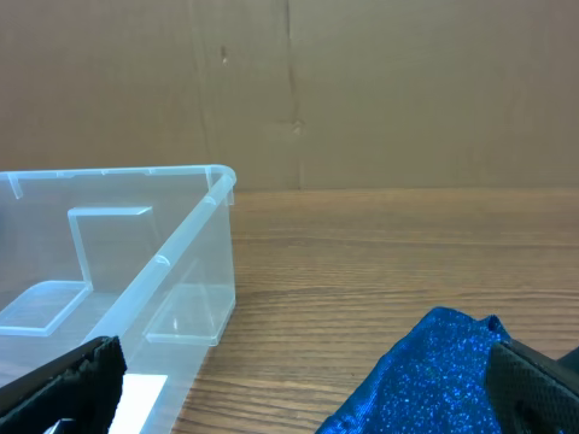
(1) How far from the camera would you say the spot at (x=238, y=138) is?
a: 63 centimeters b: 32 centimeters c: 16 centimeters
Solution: a
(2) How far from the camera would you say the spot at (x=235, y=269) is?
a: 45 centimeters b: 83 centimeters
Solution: a
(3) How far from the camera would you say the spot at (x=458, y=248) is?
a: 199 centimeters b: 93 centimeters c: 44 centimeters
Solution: c
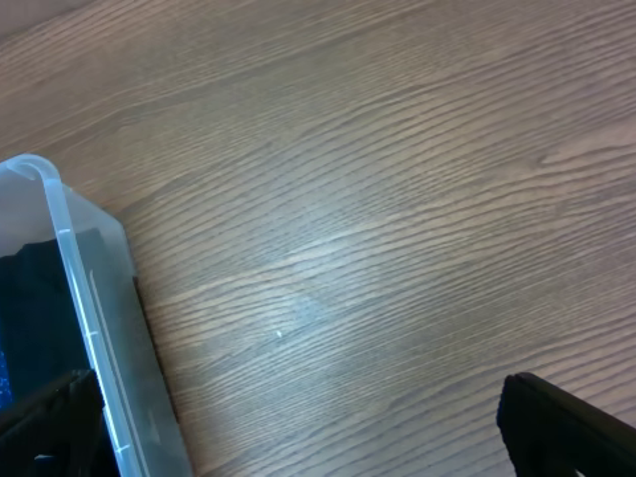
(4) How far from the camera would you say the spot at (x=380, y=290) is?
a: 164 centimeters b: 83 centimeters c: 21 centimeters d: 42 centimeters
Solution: d
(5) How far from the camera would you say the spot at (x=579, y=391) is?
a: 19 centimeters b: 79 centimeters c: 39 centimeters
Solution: c
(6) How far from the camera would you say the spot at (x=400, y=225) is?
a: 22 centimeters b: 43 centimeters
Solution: b
